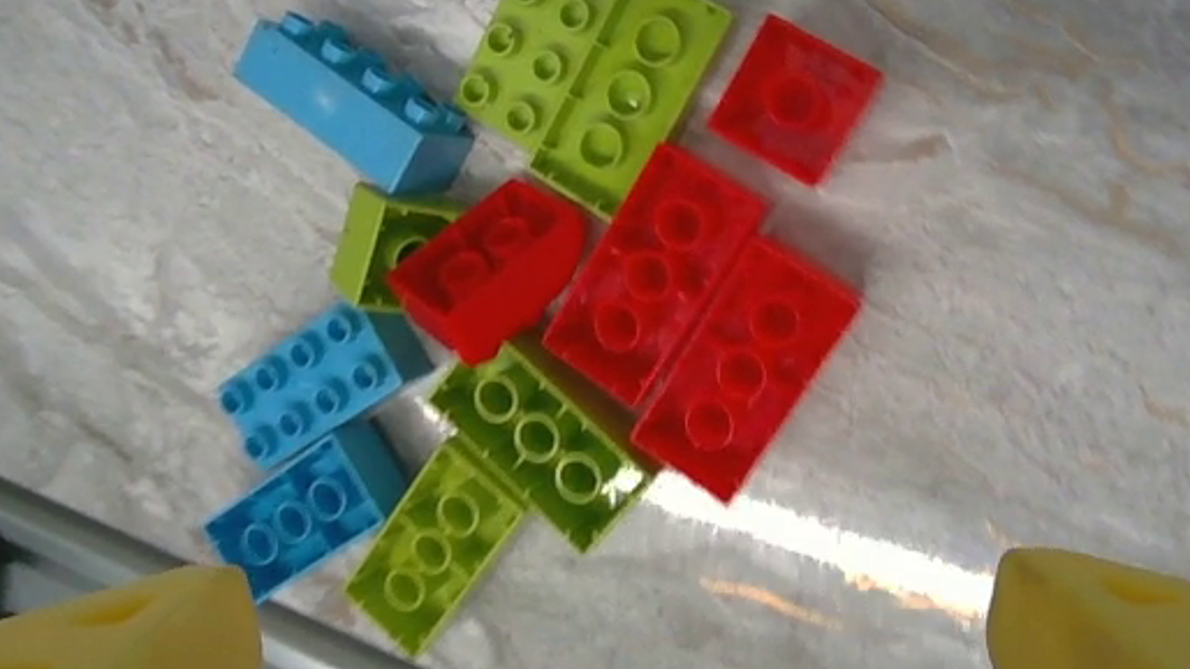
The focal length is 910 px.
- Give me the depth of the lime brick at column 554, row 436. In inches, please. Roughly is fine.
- 10 inches
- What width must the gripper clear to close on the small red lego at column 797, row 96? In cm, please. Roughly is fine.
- 3 centimetres
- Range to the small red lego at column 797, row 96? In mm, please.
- 222 millimetres
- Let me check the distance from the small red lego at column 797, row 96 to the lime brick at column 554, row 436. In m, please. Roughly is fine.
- 0.12 metres
